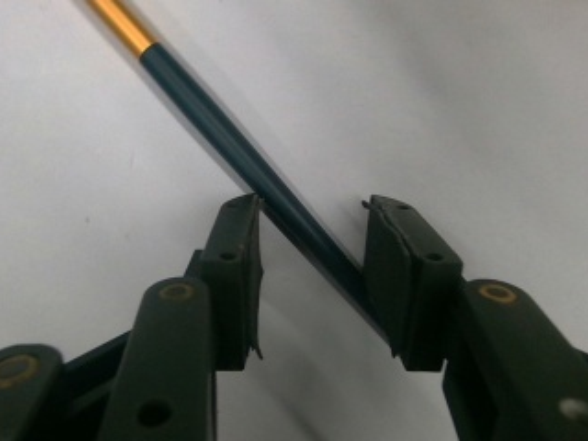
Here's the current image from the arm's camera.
Question: What depth would a depth sensor at the camera report for the spot at pixel 291,206? Reply in plain English.
Answer: Estimated at 10.5 centimetres.

Question: Let me know the depth of the spot at pixel 113,282. Reply in plain English.
Answer: That's 10.7 centimetres.

Question: What depth does the camera see the spot at pixel 550,114 at? Reply in plain English.
Answer: That's 10.7 centimetres.

Question: Guess how far the spot at pixel 544,272 is from the lens. Reply in plain English.
Answer: The camera is 11.1 centimetres from the spot at pixel 544,272.

Question: Give the depth of the spot at pixel 383,144 relative to the camera. Reply in plain English.
Answer: Roughly 10.6 centimetres.

Question: Depth to the spot at pixel 278,386, please. Reply in plain English.
Answer: Maybe 11.2 centimetres.

